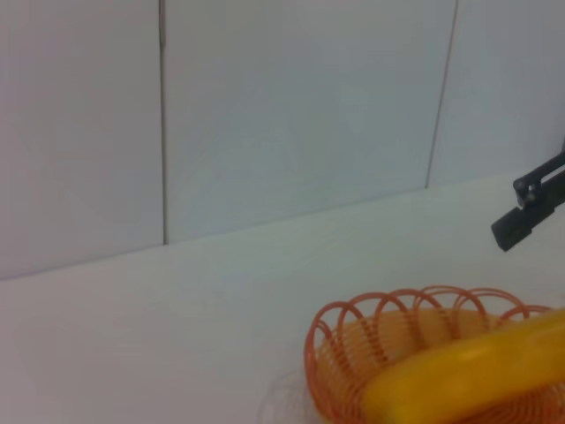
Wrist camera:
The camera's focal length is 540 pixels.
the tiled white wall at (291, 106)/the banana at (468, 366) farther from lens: The tiled white wall.
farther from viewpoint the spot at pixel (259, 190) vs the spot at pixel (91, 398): The spot at pixel (259, 190).
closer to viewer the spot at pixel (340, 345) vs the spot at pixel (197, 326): The spot at pixel (340, 345).
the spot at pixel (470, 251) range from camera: 54.6 cm.
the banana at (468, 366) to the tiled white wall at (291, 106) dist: 32.0 cm.
